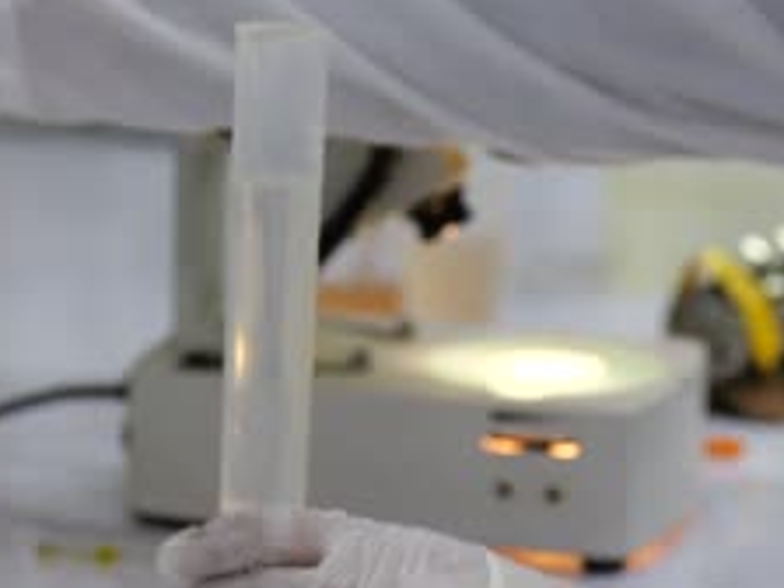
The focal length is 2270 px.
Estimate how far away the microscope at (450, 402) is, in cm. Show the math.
Edge pixels: (128, 373), (702, 442)
Physical span ~ 39.4 cm
Span in pixels = sqrt((702 - 128)**2 + (442 - 373)**2) = 578 px
Depth = focal length * physical span / span in pixels = 2270 * 39.4 / 578 = 154.7 cm
